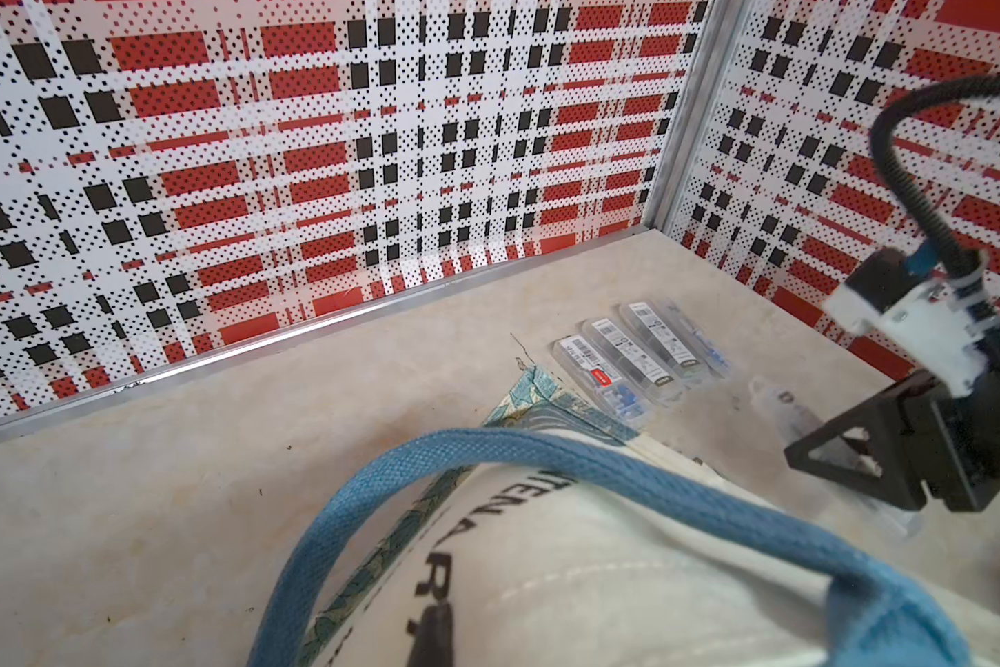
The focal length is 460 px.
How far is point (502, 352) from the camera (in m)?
0.558
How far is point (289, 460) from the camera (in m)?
0.445
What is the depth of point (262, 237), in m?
0.528
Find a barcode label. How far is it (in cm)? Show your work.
Location: (644, 312)
Endpoints: (634, 303), (691, 365)
Size in pixels = √((691 − 634)² + (365 − 303)²) = 84 px
True size ≈ 10.6 cm
Depth = focal length × true size ÷ size in pixels = 460 × 10.6 ÷ 84 = 58.0 cm
